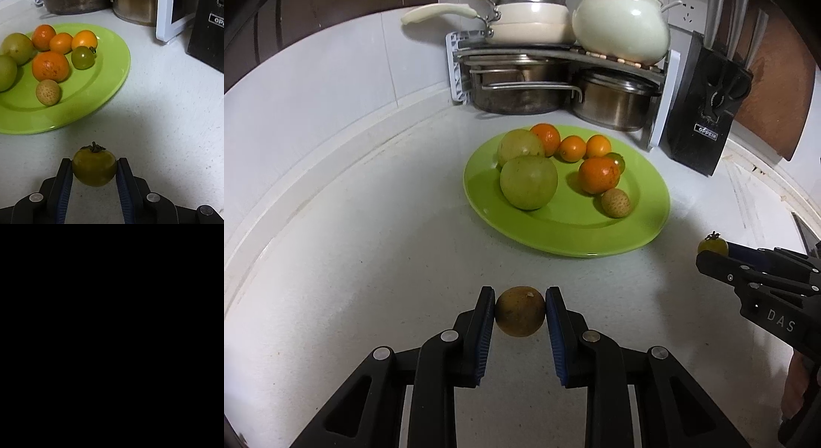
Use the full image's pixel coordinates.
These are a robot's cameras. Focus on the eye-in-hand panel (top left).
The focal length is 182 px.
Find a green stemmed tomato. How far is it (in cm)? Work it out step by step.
Location: (94, 167)
Edges: (75, 152), (112, 179)
Span in pixels = √((112 − 75)² + (179 − 152)²) = 46 px
Actual span ≈ 2.9 cm
Distance from the camera = focal length × actual span / span in pixels = 182 × 2.9 / 46 = 11.5 cm
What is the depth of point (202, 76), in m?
0.204
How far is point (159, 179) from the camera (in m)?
0.134
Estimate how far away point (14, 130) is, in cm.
15.8
